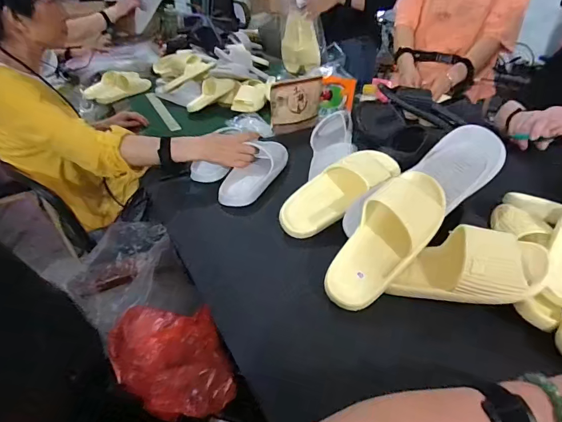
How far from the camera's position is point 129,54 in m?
2.06

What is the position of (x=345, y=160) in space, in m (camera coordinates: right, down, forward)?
(0.122, -0.095, 0.726)

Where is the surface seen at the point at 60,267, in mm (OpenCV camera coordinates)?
(-445, 115, 773)

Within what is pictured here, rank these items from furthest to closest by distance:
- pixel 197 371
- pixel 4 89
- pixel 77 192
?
pixel 77 192
pixel 4 89
pixel 197 371

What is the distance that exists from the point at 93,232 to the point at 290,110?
66.2 cm

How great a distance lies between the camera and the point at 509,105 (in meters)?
1.09

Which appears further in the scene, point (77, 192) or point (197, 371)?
point (77, 192)

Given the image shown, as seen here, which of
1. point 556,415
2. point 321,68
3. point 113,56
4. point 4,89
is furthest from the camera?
point 113,56

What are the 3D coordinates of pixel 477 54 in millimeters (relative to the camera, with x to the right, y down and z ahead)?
(608, -483, 1183)

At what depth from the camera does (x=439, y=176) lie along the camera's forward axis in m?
0.66

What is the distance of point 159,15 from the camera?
2.25 m

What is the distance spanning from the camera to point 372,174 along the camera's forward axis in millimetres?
703

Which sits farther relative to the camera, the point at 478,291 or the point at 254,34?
the point at 254,34

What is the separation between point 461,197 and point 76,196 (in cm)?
93.0

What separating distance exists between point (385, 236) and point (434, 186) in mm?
125

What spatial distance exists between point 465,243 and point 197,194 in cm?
53.6

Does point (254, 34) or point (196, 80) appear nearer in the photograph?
point (196, 80)

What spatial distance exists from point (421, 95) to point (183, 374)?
0.87 metres

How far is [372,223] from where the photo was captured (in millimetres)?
615

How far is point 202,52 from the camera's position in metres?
1.71

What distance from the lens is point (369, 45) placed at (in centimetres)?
182.7

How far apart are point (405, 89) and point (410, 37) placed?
1.269 feet

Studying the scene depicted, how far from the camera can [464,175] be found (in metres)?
0.66
